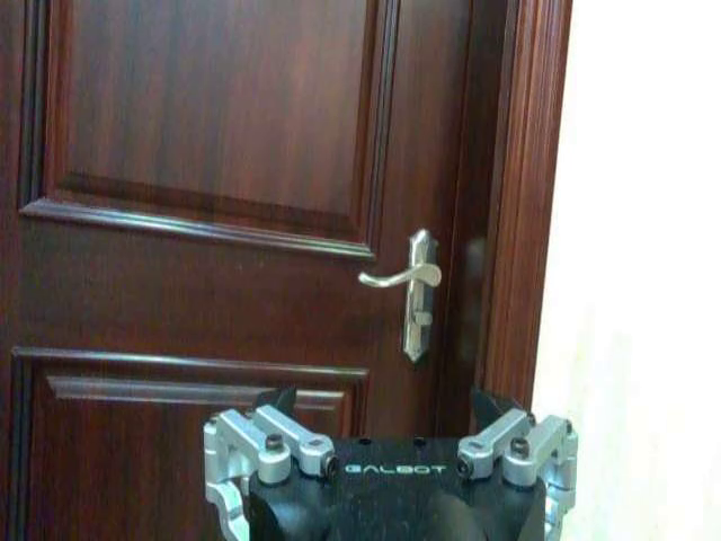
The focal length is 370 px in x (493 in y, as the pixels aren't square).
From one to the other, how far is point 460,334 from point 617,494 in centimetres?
29.9

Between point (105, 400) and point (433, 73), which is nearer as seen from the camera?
point (105, 400)

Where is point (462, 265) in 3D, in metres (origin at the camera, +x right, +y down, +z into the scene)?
(0.142, -0.007, 0.548)

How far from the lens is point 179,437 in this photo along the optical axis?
19.73 inches

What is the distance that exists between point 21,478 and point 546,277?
71.4cm

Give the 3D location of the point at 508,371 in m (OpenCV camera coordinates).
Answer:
(0.187, 0.098, 0.485)

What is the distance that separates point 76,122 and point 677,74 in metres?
0.819

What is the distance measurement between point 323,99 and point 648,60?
462 millimetres

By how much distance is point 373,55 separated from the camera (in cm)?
53.2

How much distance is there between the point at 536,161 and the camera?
47.5cm

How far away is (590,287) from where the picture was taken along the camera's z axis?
0.521 meters

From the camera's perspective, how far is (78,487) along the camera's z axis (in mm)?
481

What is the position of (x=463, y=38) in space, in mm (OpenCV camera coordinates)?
(146, -265, 558)

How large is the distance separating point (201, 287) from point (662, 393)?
685 mm

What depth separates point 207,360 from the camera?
0.502 metres

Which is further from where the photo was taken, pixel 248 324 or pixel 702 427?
pixel 702 427

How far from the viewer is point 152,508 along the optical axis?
1.642 feet

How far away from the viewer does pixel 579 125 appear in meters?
0.505

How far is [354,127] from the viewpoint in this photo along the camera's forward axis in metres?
0.532

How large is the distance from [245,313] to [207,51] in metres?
0.265

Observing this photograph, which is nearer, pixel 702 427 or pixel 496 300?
pixel 496 300
